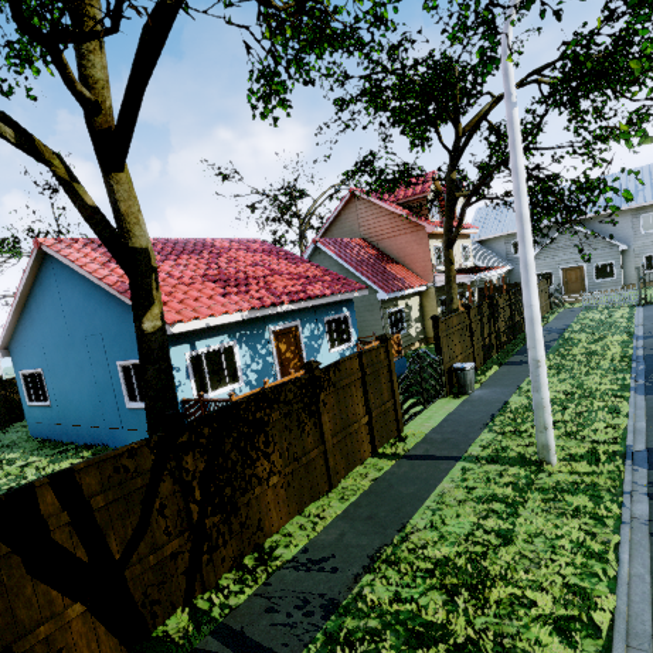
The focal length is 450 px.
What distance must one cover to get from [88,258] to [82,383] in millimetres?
4101

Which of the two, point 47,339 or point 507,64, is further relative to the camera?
point 47,339

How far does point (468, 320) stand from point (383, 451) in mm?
8227

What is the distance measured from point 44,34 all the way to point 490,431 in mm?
11091

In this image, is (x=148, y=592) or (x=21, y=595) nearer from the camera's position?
(x=21, y=595)

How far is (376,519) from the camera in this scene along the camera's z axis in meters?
7.63

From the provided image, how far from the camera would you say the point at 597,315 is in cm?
2817

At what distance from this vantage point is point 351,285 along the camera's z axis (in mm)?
19039

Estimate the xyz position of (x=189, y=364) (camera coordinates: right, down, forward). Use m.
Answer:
(-3.76, 1.07, 11.95)

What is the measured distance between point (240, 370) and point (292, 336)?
9.86 feet

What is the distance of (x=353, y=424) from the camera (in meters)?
9.83

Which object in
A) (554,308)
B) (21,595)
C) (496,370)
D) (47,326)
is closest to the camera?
(21,595)

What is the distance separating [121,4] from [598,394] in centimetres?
1384

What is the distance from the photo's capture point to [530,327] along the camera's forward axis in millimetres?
8845

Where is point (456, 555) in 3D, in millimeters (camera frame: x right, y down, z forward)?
(1802, 3233, 6323)

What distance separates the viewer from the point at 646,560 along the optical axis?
19.9 feet

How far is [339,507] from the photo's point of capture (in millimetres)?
8202

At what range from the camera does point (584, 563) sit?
6039 millimetres

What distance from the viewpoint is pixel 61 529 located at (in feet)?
14.9

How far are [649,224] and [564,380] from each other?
2964cm

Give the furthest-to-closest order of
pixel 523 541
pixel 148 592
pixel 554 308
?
pixel 554 308 → pixel 523 541 → pixel 148 592

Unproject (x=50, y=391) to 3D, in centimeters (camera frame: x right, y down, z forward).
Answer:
(-1008, 239, 1548)

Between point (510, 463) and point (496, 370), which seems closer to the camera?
point (510, 463)
